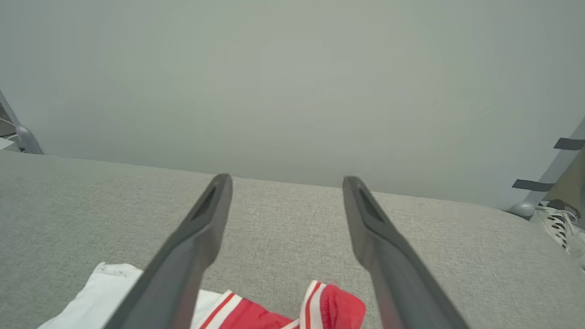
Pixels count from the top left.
If I'm looking through this camera, how far away is the spot at pixel (159, 222)?

0.302 m

If I'm looking through this camera, how far away is the spot at pixel (185, 58)?

0.477 m

If I'm looking through this camera, how far away is the spot at pixel (500, 36)?

0.381 m

If I'm looking through this camera, how far away is the spot at pixel (376, 64)?

0.431 m

If I'm looking through this camera, how far away is the spot at pixel (425, 178)?

0.544 m

If I'm looking through this camera, how far away is the spot at pixel (183, 191)?

0.355 m

Depth to the spot at pixel (33, 203), please.

0.311 m

